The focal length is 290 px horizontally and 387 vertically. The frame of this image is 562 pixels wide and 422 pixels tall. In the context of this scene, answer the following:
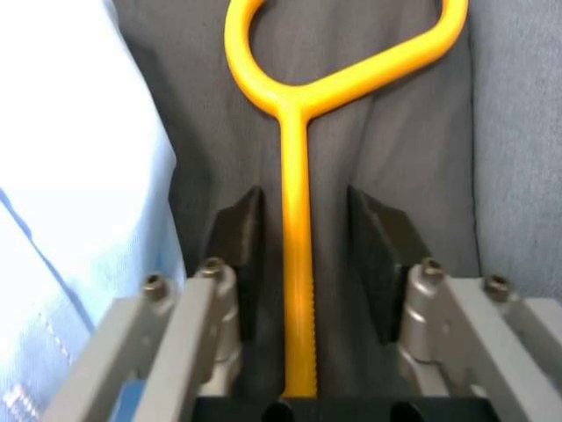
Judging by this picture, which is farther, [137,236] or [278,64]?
[278,64]

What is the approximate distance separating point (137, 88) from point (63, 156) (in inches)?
1.46

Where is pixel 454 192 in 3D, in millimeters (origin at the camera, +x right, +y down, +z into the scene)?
(90, -8, 144)

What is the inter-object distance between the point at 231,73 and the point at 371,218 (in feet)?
0.292

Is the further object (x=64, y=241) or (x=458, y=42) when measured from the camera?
(x=458, y=42)

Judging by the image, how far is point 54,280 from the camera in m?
0.108

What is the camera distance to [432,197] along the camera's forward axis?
0.144m

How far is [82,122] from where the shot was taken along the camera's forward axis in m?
0.119

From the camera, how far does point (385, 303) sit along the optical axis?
3.84 inches

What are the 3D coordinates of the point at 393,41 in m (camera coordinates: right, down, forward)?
(0.064, -0.071, 0.155)

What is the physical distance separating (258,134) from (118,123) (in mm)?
63

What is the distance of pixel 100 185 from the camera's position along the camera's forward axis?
11.6 cm

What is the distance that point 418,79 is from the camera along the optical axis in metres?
0.153

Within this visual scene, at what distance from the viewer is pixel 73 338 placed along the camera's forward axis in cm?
10.7

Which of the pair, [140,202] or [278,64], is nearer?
[140,202]

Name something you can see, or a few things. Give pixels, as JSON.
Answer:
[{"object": "hanger", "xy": [297, 149]}]

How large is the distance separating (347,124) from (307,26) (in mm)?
45

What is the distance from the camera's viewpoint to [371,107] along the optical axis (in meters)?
0.149
